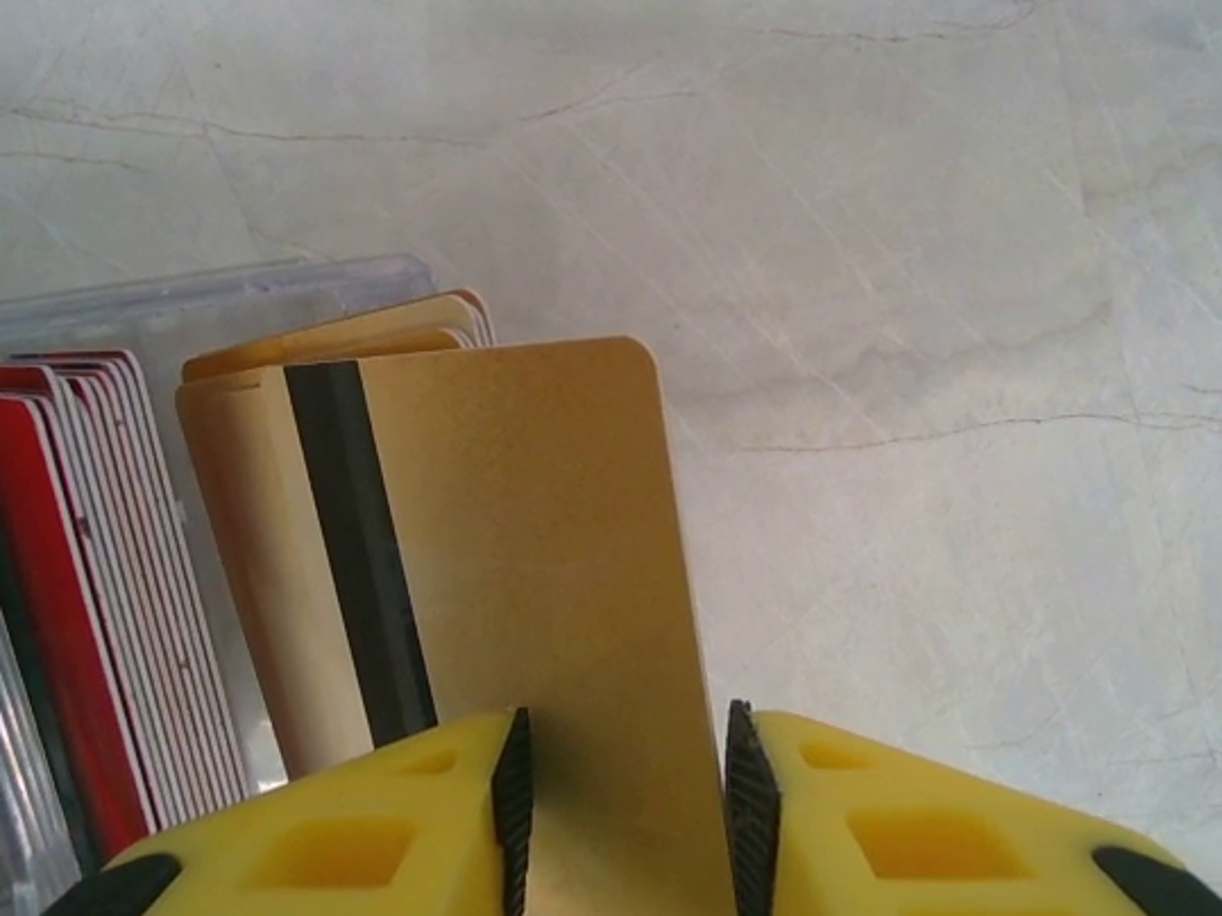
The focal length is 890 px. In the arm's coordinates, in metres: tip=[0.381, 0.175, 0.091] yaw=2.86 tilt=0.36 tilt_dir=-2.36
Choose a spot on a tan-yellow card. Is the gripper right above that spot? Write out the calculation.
Tan-yellow card: pixel (522, 454)
Where the gripper would land: (629, 758)
Error right in the picture ≈ -0.011 m
Error up in the picture ≈ 0.033 m
Picture right, in the arm's axes = (cos(yaw), sin(yaw)) = (cos(2.86), sin(2.86)) = (-0.961, 0.278)
Picture up, in the arm's axes = (-sin(yaw), cos(yaw)) = (-0.278, -0.961)
Move = error right · picture right + error up · picture up = -0.011 · (-0.961, 0.278) + 0.033 · (-0.278, -0.961) = (0.001, -0.035) m
Goal = tip + move = (0.381, 0.175) + (0.001, -0.035) = (0.382, 0.140) m
Distance to move = √(0.001² + (-0.035)²) = 0.035 m
Lined up (within 0.02 m)? 0.035 ≥ 0.02, so no
